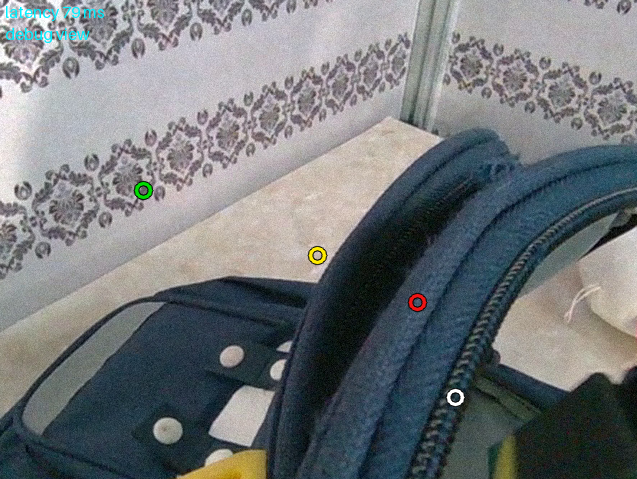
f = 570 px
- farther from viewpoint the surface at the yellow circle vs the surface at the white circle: the surface at the yellow circle
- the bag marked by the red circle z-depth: 2.8 inches
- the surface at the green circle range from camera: 20.0 inches
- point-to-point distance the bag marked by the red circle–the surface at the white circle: 0.5 inches
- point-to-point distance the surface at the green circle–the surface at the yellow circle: 6.7 inches
